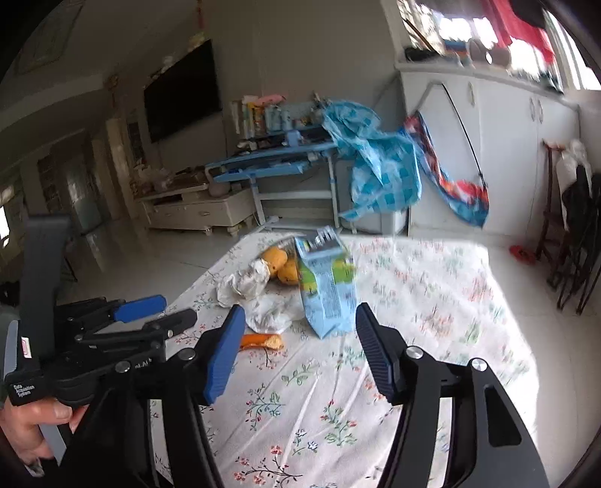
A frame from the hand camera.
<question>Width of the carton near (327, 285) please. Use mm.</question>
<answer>60</answer>
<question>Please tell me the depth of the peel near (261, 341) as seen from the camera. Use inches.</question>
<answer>10.4</answer>
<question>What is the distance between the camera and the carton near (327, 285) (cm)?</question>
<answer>24.3</answer>
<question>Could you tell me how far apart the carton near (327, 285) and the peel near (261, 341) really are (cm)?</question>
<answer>10.7</answer>
